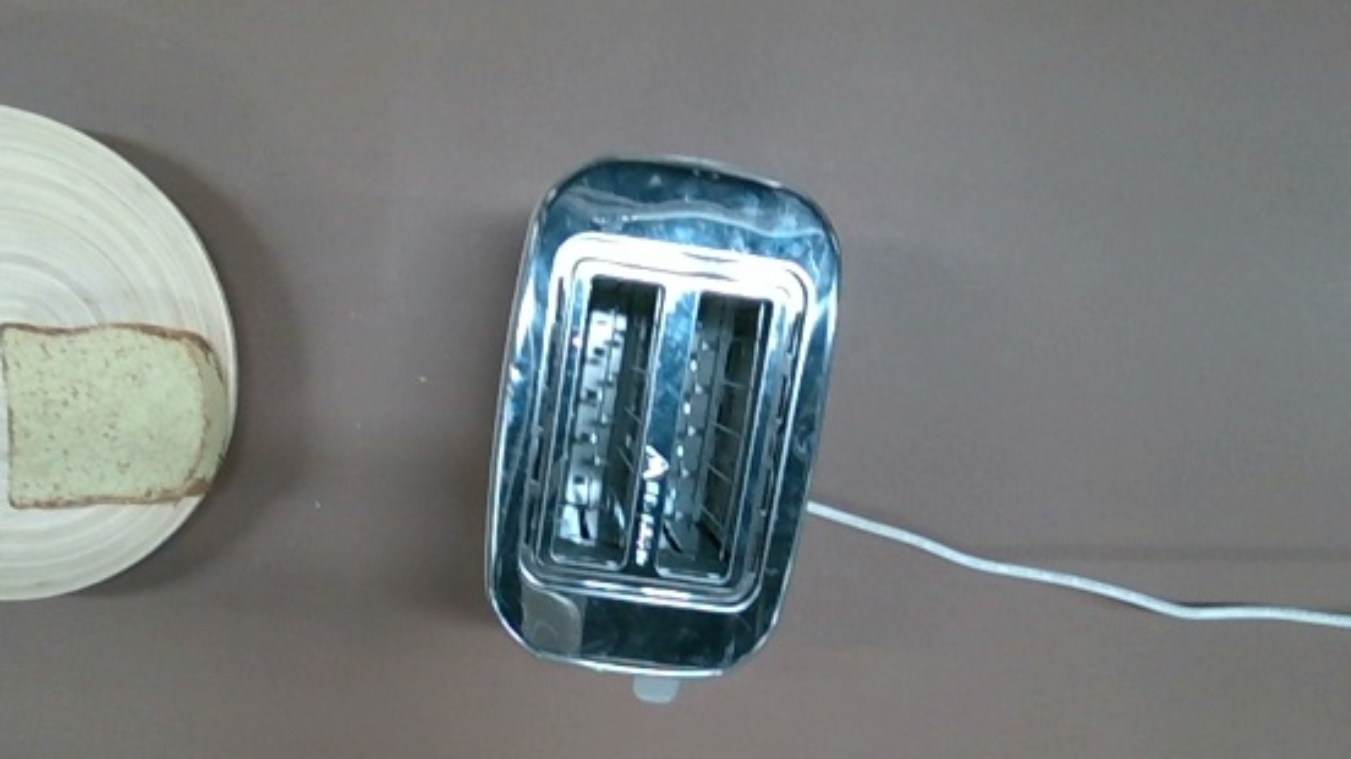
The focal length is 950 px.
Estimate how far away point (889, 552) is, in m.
0.654
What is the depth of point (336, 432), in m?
0.630
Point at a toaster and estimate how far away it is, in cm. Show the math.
Position in the image: (676, 280)
Edge pixels: (618, 672), (699, 162)
Span in pixels = √((699 − 618)² + (672 − 162)²) = 516 px
Actual span ≈ 25.0 cm
Depth = focal length × actual span / span in pixels = 950 × 25.0 / 516 = 46.0 cm
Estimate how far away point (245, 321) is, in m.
0.617
